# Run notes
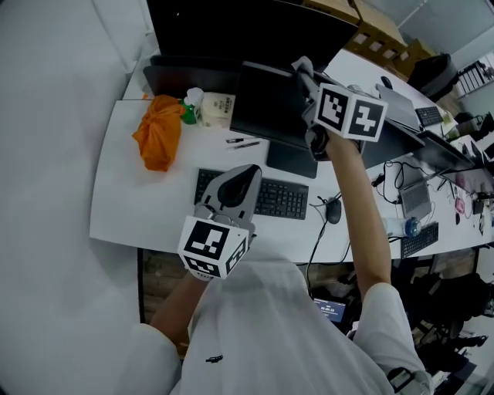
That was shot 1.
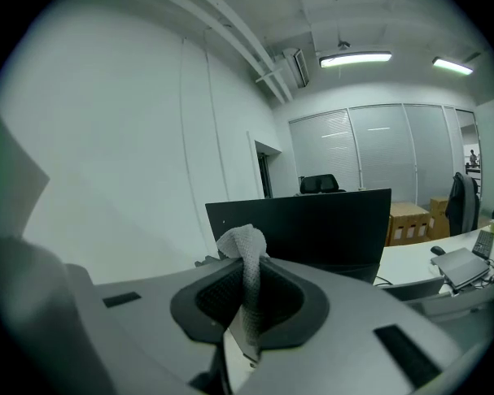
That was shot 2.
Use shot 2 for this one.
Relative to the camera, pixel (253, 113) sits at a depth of 156 cm.
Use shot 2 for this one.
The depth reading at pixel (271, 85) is 161 cm.
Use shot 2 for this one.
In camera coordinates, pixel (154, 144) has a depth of 57 cm.
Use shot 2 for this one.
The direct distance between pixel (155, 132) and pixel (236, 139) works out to 77 cm.
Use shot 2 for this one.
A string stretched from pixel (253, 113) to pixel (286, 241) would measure 179 cm.
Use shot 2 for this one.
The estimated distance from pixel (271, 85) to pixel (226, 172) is 183 cm.
